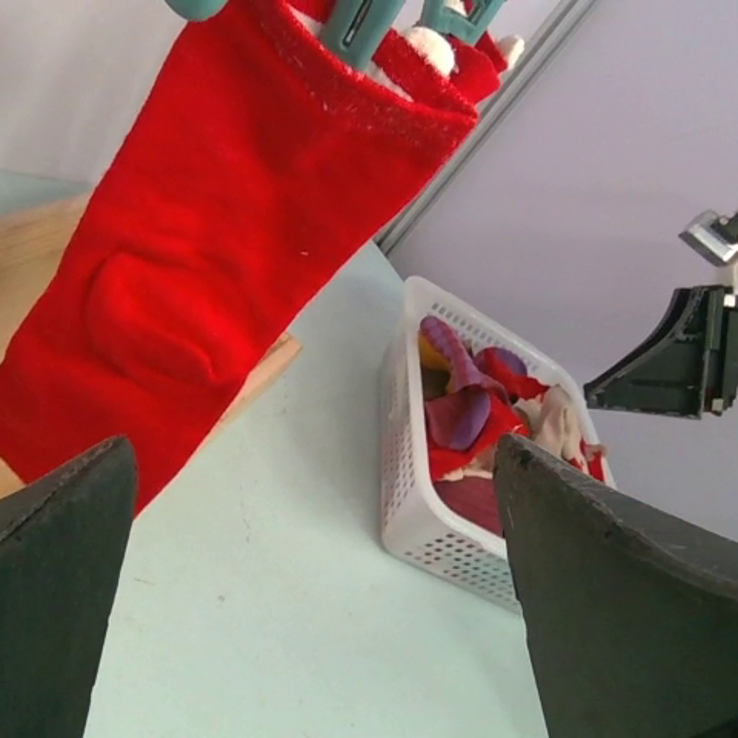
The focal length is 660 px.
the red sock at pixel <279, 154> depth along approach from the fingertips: 95 millimeters
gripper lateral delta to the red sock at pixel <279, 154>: 11 millimeters left
